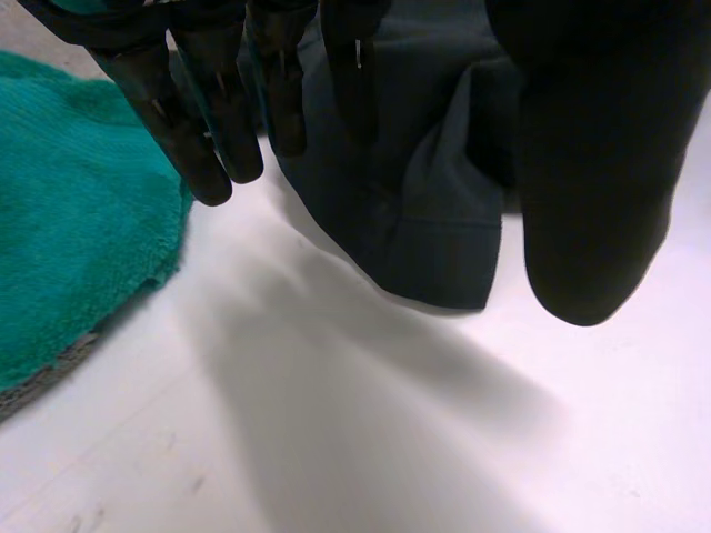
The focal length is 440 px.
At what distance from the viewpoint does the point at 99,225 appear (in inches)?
9.24

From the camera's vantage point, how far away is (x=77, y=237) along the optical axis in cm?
22.9

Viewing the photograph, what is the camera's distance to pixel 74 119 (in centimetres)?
27.0

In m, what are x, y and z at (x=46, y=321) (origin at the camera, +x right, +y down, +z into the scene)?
(-0.152, 0.025, 0.212)

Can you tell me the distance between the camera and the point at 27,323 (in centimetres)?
20.8

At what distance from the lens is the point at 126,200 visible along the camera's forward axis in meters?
0.247

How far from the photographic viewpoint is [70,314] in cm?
21.9

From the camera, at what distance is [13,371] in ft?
0.676

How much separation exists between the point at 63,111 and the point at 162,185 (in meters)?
0.083

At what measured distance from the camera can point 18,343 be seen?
0.676ft

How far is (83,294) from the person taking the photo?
0.222 m

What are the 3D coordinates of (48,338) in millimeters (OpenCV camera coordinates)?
(-152, 34, 213)

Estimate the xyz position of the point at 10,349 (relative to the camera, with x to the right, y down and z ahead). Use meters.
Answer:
(-0.164, 0.037, 0.205)
